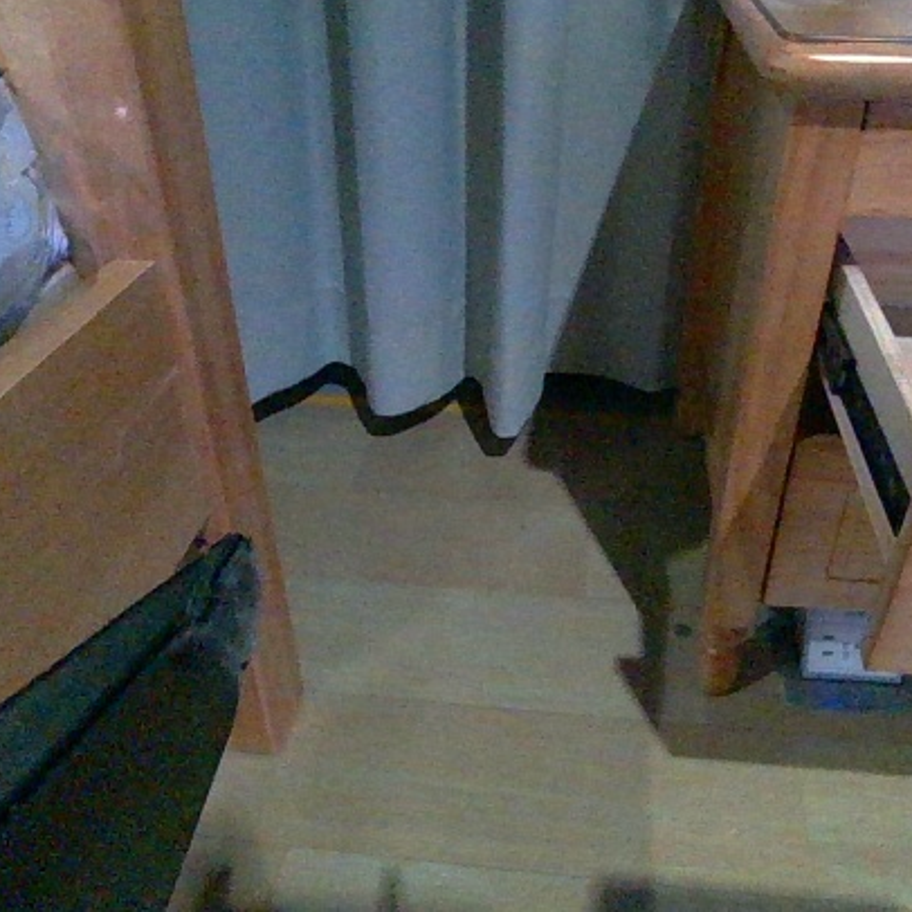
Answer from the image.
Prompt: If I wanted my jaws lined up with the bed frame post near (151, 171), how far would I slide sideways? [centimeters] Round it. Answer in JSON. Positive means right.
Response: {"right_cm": -19}

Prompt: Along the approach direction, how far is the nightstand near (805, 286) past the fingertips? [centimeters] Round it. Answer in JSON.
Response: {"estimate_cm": 40}

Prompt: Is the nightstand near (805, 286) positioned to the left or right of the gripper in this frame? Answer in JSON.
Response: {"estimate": "right"}

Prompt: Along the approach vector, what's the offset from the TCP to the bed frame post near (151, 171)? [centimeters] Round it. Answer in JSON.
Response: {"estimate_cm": 34}

